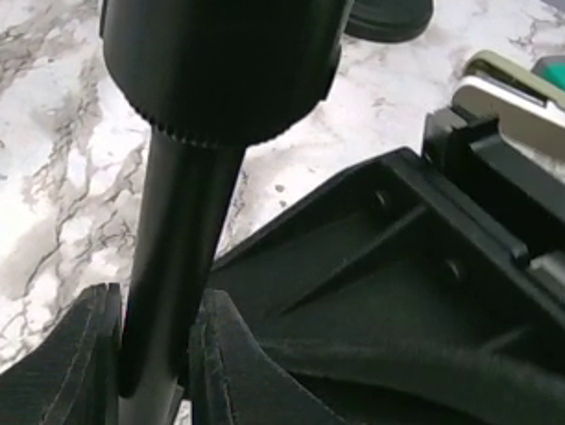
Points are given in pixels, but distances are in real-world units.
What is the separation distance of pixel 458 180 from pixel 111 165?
26.2cm

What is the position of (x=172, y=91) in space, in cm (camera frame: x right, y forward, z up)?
(-1.1, 7.0, 1.2)

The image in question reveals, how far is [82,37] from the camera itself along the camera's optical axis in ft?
1.561

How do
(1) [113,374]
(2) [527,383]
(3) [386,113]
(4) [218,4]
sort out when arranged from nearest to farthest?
(4) [218,4] → (1) [113,374] → (2) [527,383] → (3) [386,113]

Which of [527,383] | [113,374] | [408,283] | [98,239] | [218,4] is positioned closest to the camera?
[218,4]

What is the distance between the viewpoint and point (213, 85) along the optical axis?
6.9 centimetres

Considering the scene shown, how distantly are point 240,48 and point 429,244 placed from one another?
12.4cm

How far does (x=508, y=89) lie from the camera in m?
0.526

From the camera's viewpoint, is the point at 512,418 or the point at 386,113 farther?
the point at 386,113

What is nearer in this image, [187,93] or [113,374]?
[187,93]

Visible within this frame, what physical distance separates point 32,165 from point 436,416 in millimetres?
300

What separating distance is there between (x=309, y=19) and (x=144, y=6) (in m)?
0.015

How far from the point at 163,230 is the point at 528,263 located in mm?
99

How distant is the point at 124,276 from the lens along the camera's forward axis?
36.8 cm

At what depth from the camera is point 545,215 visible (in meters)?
0.174

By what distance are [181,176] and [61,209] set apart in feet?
1.014

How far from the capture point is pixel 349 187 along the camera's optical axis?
0.647ft

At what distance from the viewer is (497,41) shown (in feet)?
2.025

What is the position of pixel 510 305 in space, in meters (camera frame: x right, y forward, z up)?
(0.049, 0.164, -0.020)

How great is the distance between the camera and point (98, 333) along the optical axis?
110 mm

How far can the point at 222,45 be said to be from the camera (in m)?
0.066

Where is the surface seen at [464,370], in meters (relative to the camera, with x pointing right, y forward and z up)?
(0.037, 0.154, -0.032)

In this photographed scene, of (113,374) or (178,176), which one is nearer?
(178,176)
